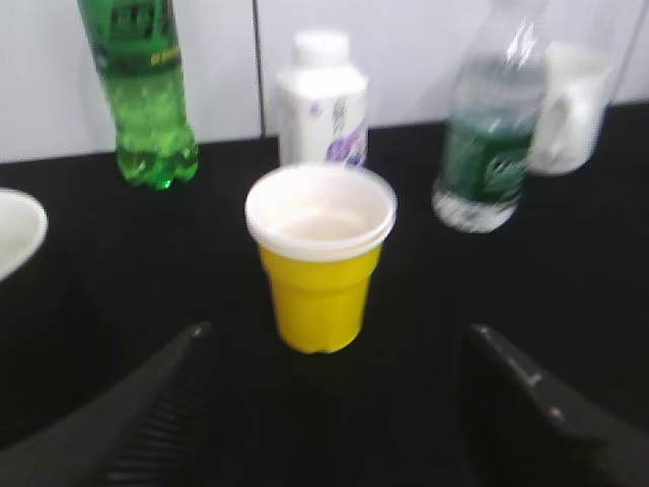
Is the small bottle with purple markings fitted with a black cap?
No, the cap on that small bottle is white.
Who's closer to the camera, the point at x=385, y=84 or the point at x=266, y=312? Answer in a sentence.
The point at x=266, y=312 sits closer.
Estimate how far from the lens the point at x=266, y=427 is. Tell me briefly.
Depth: 22.9cm.
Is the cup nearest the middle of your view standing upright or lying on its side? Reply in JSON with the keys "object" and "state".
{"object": "cup", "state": "upright"}
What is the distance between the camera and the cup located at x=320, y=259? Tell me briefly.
Roughly 21.9cm.
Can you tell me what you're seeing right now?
I see a yellow cup with a white rim in the middle of a black surface, with a green bottle, a small white bottle, a clear bottle with a green label and a white mug behind it, and part of a white rounded object at the left edge.
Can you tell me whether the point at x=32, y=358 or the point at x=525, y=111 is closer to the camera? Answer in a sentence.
The point at x=32, y=358 is closest.
